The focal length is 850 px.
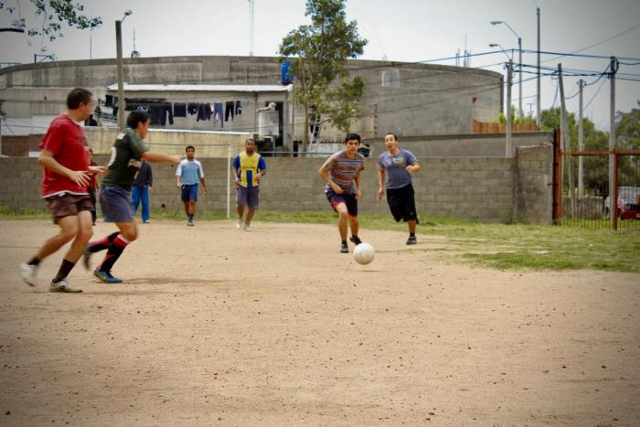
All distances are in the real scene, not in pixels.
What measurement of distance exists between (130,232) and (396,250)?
5.91 m

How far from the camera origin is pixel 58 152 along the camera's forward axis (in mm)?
8672

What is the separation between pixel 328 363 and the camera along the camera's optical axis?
5.74 metres

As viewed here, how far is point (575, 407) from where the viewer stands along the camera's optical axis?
4.73 meters

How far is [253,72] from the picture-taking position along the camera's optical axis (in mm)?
61344

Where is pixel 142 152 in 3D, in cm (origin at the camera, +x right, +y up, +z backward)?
(-197, 68, -941)

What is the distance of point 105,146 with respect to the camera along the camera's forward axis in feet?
147

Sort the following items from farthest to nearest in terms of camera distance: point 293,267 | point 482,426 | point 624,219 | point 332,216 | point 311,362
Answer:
point 332,216 > point 624,219 > point 293,267 > point 311,362 > point 482,426

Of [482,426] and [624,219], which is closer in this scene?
[482,426]

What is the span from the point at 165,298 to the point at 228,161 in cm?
1867

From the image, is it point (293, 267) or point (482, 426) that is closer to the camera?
point (482, 426)

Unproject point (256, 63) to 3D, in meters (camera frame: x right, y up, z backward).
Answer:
(-4.60, 10.85, -61.41)

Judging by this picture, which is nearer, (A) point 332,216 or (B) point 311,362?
(B) point 311,362

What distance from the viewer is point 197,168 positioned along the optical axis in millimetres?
22188

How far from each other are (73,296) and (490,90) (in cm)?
6542

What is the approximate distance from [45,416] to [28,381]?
741mm

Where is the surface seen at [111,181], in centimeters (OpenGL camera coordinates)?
(-238, 36, -968)

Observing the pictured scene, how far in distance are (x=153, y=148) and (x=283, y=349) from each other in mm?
37521

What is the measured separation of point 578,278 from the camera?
34.4ft

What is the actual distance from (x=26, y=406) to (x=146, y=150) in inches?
200

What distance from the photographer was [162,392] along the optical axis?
494 cm

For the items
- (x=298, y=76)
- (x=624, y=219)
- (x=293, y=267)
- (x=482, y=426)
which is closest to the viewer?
(x=482, y=426)

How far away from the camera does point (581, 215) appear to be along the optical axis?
24.2 metres
